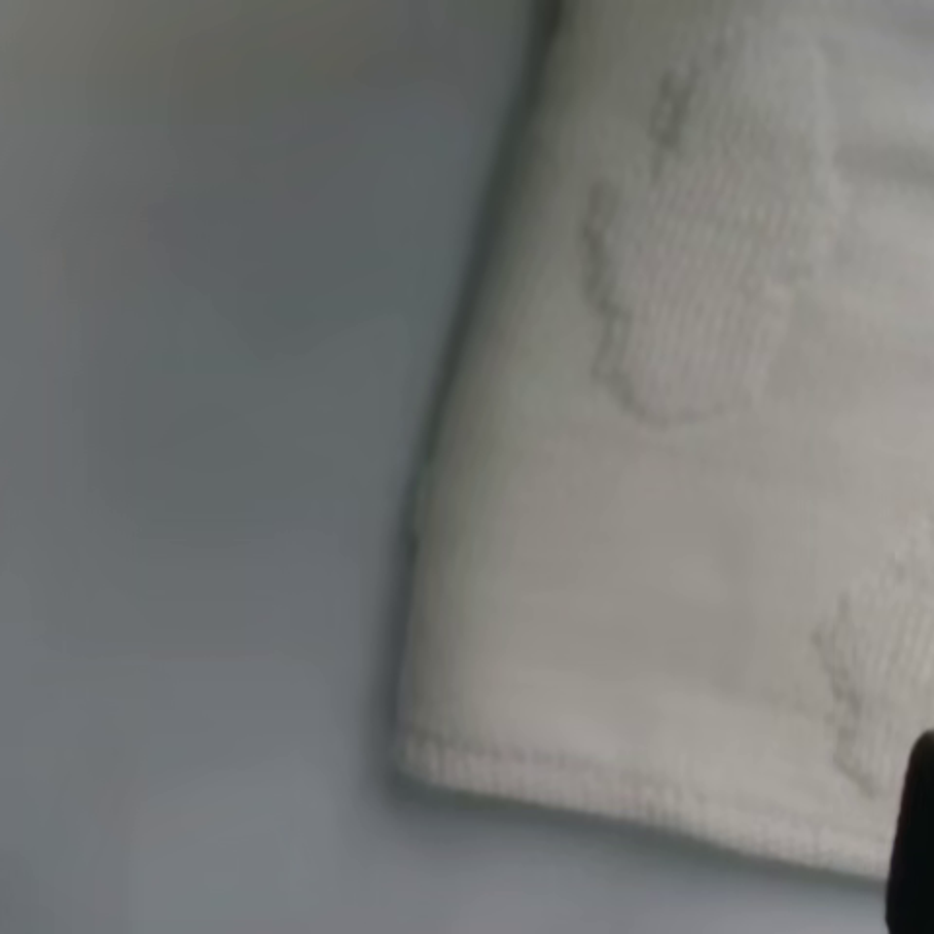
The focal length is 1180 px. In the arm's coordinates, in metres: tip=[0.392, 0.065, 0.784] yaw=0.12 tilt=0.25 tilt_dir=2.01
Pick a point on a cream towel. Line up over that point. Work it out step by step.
Cream towel: pixel (718, 526)
Where the gripper would land: (433, 638)
Error right in the picture ≈ 0.039 m
Error up in the picture ≈ 0.015 m
Picture right, in the arm's axes = (cos(yaw), sin(yaw)) = (cos(0.12), sin(0.12)) = (0.993, 0.120)
Picture up, in the arm's axes = (-sin(yaw), cos(yaw)) = (-0.120, 0.993)
Move = error right · picture right + error up · picture up = 0.039 · (0.993, 0.120) + 0.015 · (-0.120, 0.993) = (0.037, 0.020) m
Goal = tip + move = (0.392, 0.065) + (0.037, 0.020) = (0.429, 0.085) m
Length of the move = √(0.037² + 0.020²) = 0.042 m
Already lined up (within 0.02 m)? 0.042 ≥ 0.02, so no
